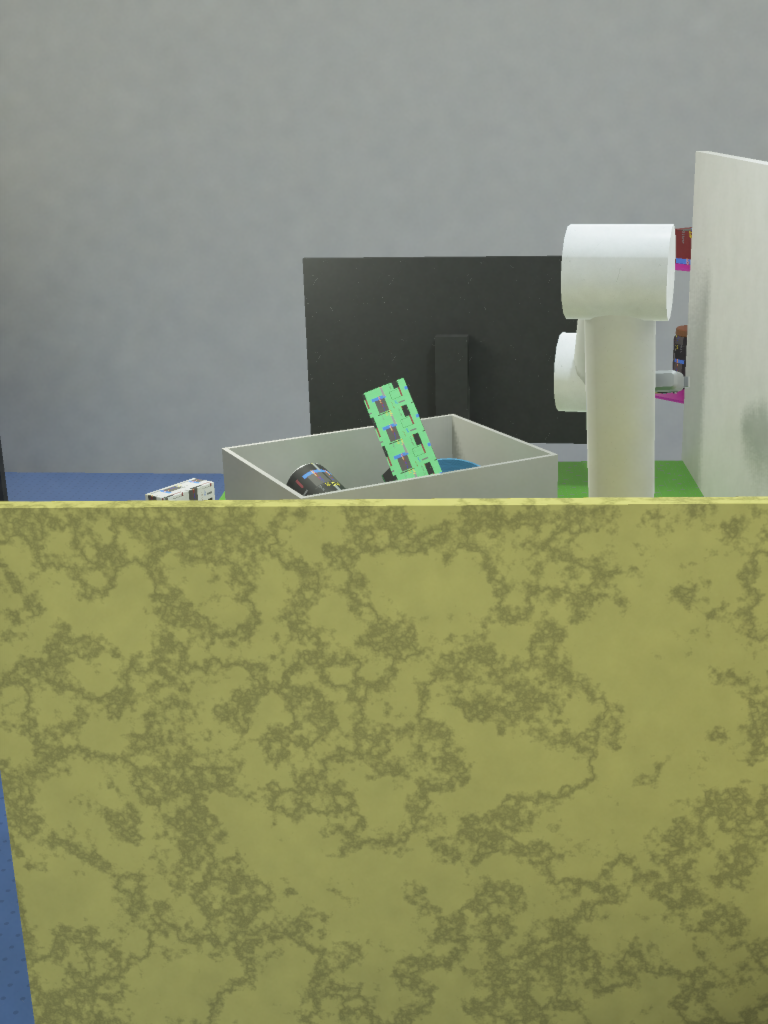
the box located at (401, 431) breadth - 0.2 ft
depth at the monitor - 6.9 ft
line length the monitor located at (439, 340) to the box located at (401, 431) - 1.3 ft
